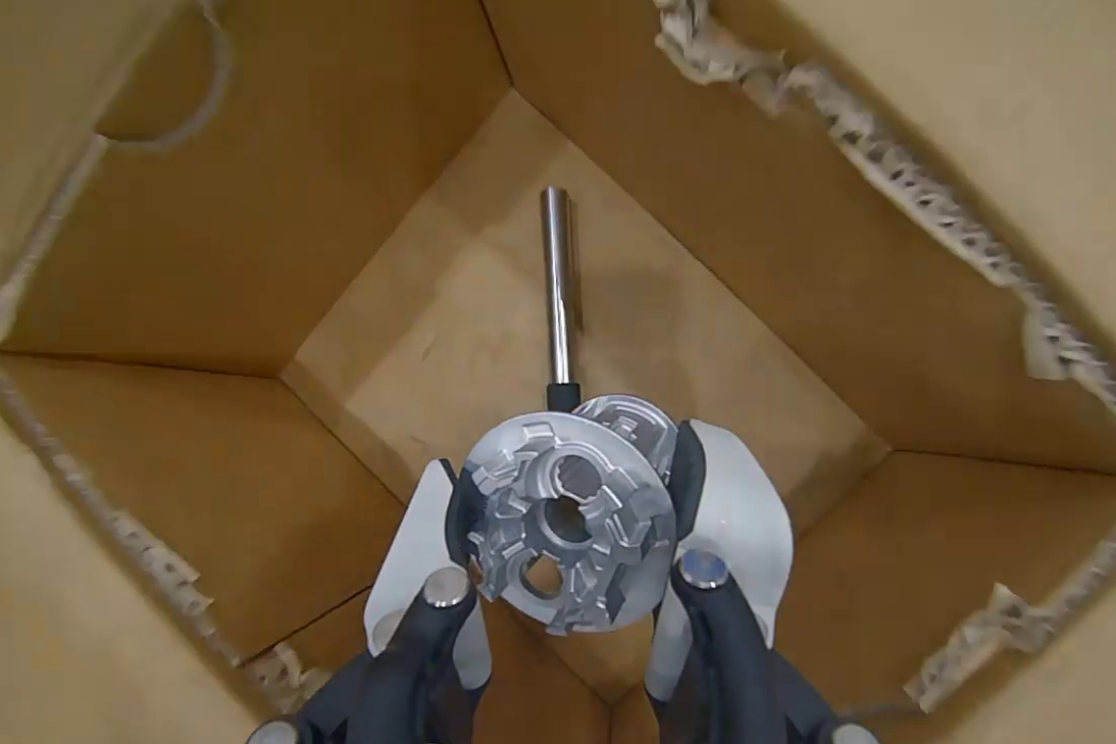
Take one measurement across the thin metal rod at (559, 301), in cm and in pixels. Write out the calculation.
Actual size: about 10.6 cm
Opposite edges: (554, 186), (563, 382)
Apparent size = sqrt((563 - 554)^2 + (382 - 186)^2) = 196 px
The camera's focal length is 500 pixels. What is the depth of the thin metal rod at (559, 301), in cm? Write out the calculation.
Depth = focal length * actual size / apparent size = 500 * 10.6 / 196 = 27.0 cm
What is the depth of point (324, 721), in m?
0.07
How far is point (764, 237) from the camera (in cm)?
19.1
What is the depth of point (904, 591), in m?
0.18
